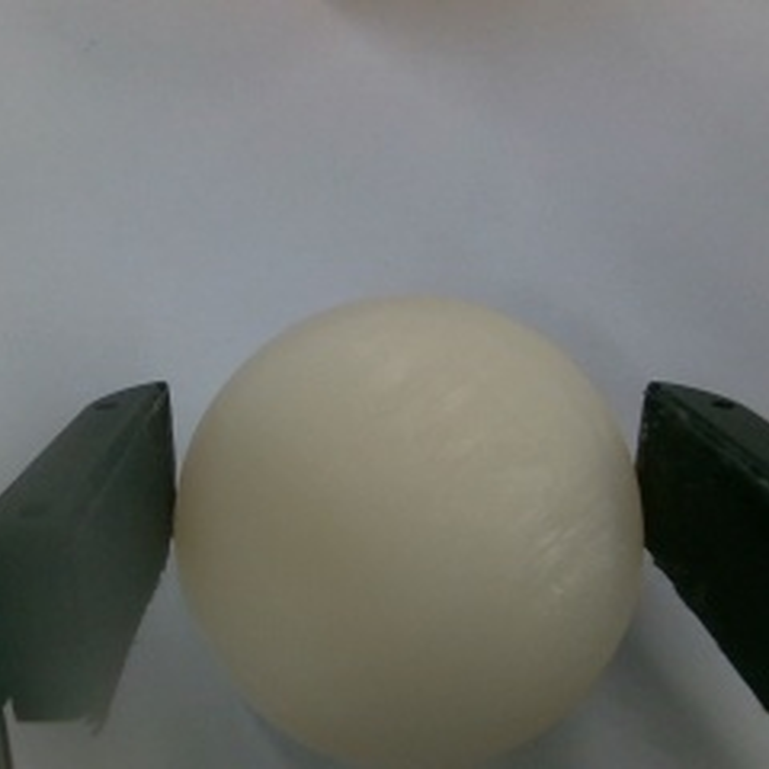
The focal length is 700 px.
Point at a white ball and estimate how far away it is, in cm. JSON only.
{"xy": [408, 520], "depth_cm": 8.0}
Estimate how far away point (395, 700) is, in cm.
7.9
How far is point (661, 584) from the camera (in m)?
0.12
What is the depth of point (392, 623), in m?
0.08
